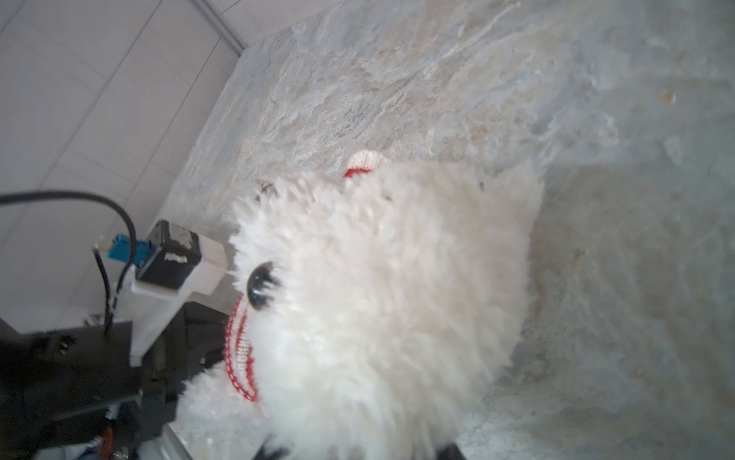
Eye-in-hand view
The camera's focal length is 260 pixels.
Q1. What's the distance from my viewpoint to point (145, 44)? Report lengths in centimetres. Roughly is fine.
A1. 59 cm

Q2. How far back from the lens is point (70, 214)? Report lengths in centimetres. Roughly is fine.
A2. 51 cm

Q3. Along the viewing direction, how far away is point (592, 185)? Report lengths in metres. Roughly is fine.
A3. 0.20 m

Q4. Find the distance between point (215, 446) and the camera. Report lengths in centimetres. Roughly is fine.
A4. 25 cm

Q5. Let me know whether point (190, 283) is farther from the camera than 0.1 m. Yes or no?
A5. yes

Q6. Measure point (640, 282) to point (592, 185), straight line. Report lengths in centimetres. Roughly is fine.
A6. 7 cm

